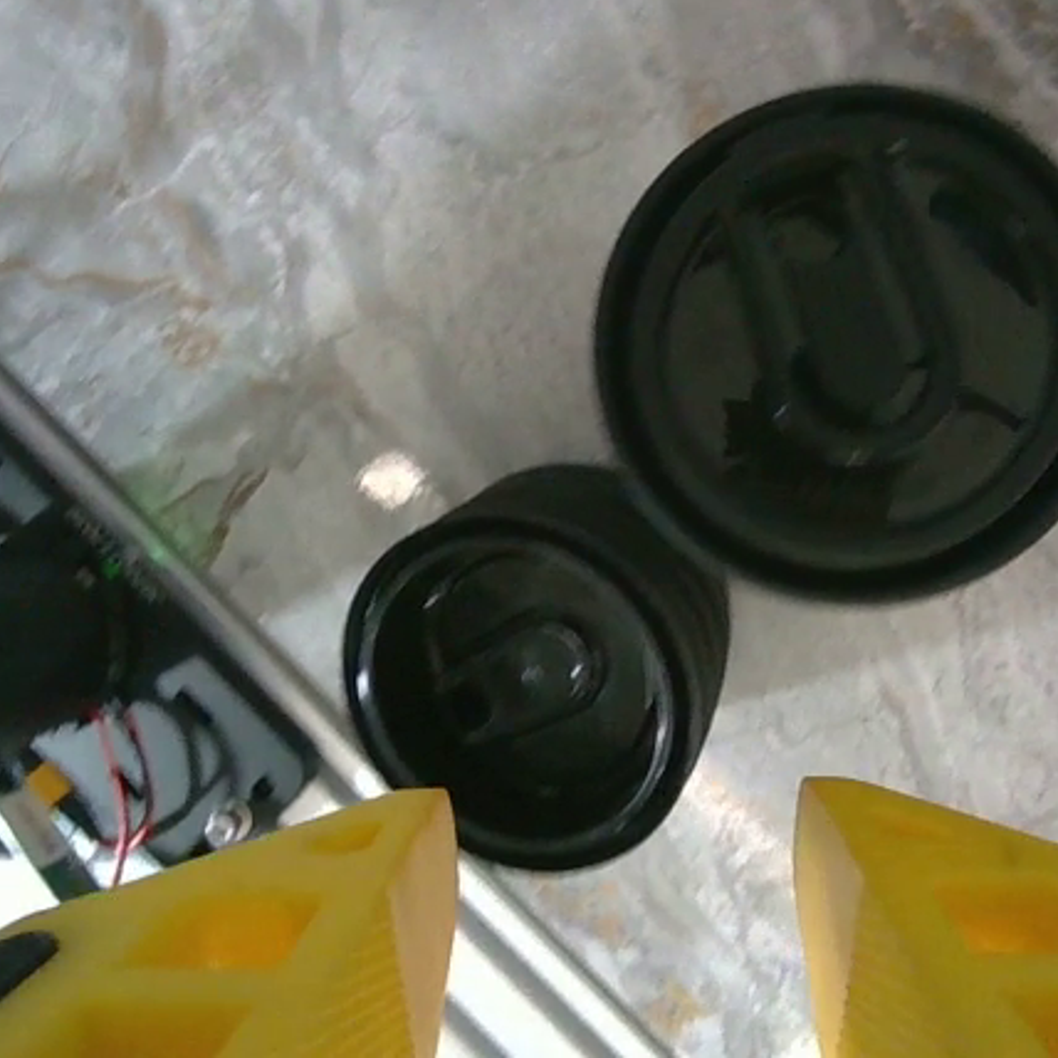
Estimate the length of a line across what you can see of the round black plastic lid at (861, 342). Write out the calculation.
Real size: about 8.4 cm
Edge pixels: (861, 87), (861, 596)
Size in pixels = 596 - 87 = 509 px
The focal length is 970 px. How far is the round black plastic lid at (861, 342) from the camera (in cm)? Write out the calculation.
Distance = focal length * real size / size in pixels = 970 * 8.4 / 509 = 16.0 cm
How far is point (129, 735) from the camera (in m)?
0.323
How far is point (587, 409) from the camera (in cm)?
29.1
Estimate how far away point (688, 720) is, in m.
0.213
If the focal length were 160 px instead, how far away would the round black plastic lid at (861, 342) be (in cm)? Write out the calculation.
Distance = focal length * real size / size in pixels = 160 * 8.4 / 509 = 2.6 cm
